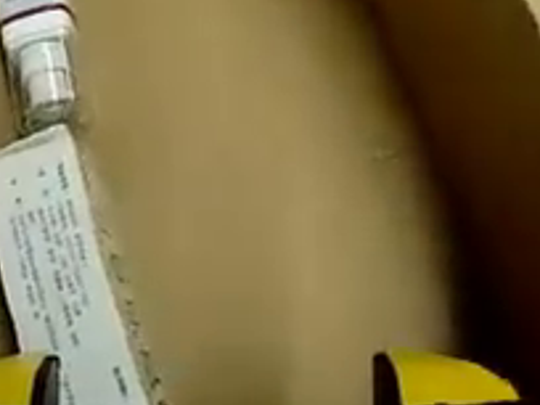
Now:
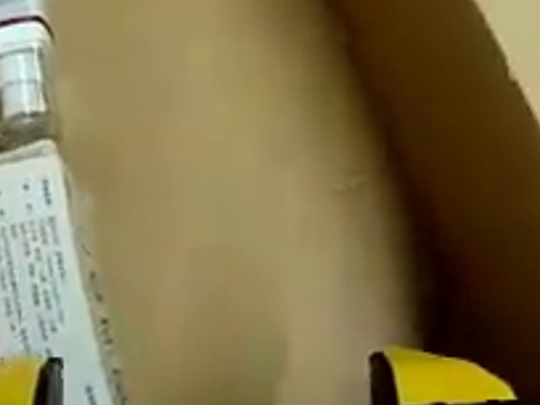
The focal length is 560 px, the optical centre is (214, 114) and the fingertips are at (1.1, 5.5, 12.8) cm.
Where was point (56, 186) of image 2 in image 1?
[72, 170]
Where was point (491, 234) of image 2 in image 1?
[525, 195]
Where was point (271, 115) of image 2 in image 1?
[296, 91]
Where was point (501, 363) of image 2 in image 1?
[522, 343]
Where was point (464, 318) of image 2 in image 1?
[500, 283]
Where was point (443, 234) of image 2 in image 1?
[475, 200]
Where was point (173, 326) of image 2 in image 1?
[203, 304]
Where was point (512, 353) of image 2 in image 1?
out of view
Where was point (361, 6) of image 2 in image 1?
out of view
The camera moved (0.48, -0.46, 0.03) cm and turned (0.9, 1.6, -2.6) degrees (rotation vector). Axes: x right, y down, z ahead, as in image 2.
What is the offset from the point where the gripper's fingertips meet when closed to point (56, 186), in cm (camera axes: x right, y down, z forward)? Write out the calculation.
Match in image 1: (72, 170)
Lens distortion: too large to triangulate
Estimated depth ~ 14.1 cm
Right of the camera = (x - centre x) * depth / focal length = (56 - 214) * 14.1 / 560 = -4.0 cm
Down from the camera = (y - centre y) * depth / focal length = (186 - 114) * 14.1 / 560 = 1.8 cm
Offset = (right, down, depth) - fingertips = (-4.0, 1.8, 14.1) - (1.1, 5.5, 12.8) = (-5.1, -3.7, 1.3) cm
Between the fingers? no
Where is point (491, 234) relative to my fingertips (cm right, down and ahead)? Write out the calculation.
Match in image 1: (525, 195)
Lens distortion: large, but it mostly cancels out here
Without the rotation = (525, 195) rotated by (-0.9, -1.6, 2.6) degrees = (502, 216)
Shift in y = 216 - 234 = -18 px
Pixels from centre = 216 - 114 = 102 px
Depth = (focal length * move down - pixels from centre * move ahead) / shift = (560 * (-0.46) - 102 * 0.03) / (-18) = (-257.6 - 3.06) / (-18) = -260.66 / (-18) = 14.5 cm
Right of the camera ~ 8.0 cm
Down from the camera ~ 3.5 cm
Offset = (right, down, depth) - fingertips = (8.0, 3.5, 14.5) - (1.1, 5.5, 12.8) = (6.9, -2.0, 1.7) cm
Between the fingers? no
